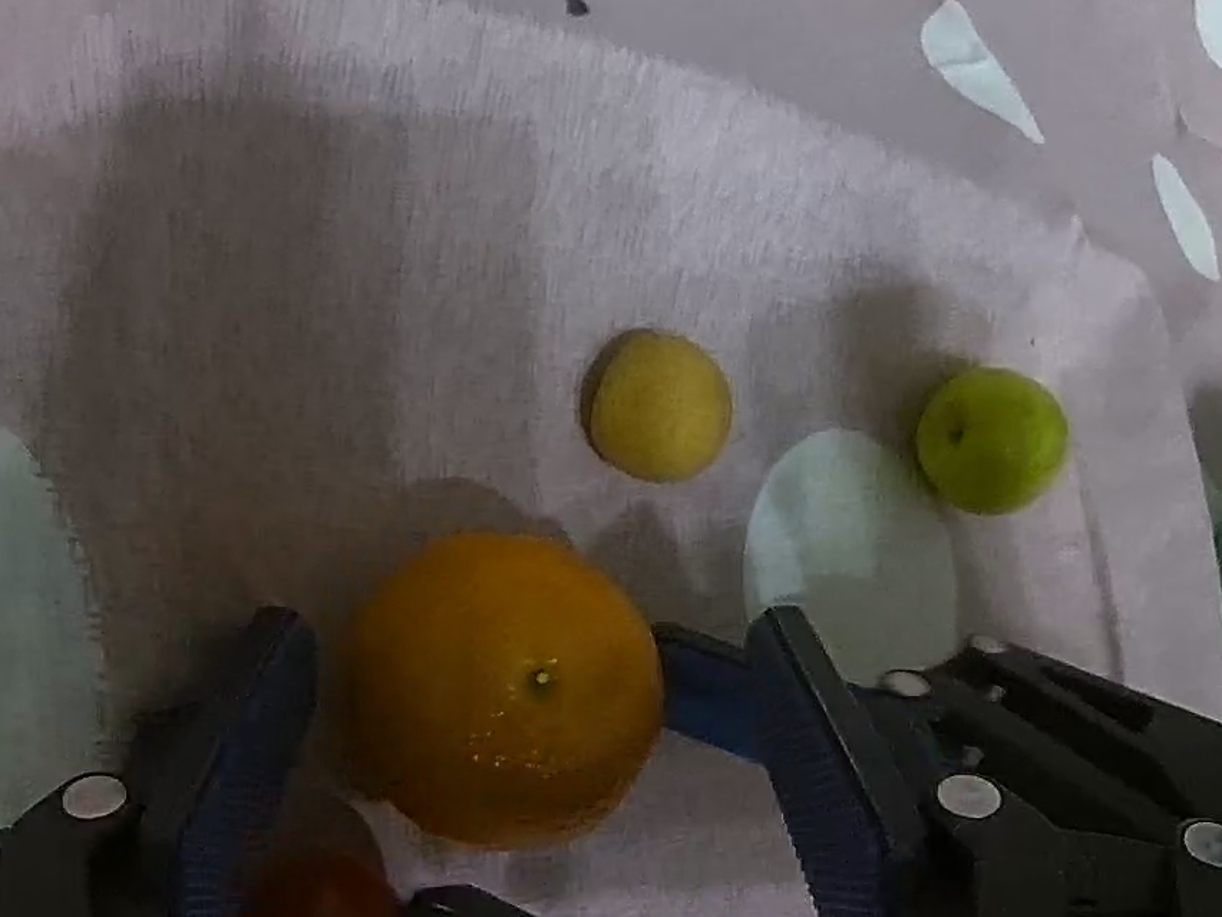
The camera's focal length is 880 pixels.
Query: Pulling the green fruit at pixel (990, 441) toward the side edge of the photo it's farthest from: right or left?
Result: Left.
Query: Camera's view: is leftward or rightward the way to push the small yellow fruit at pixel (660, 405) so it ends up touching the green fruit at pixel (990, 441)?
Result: Rightward.
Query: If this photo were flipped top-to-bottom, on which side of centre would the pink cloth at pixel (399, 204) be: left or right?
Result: Left.
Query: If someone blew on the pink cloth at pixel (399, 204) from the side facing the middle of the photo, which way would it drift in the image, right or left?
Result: Left.
